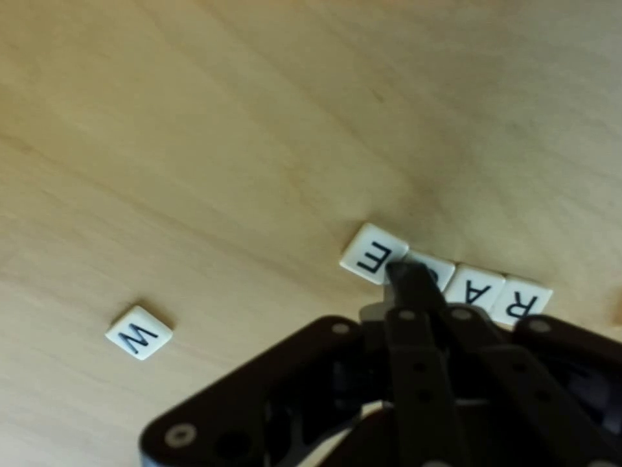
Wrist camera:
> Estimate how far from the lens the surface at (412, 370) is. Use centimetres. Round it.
10 cm
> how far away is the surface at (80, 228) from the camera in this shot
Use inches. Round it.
7 in
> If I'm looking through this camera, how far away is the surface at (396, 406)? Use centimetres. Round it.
9 cm
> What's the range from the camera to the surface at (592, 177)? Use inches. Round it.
6 in
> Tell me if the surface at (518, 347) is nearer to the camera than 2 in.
no
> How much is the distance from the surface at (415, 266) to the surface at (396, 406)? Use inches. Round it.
3 in
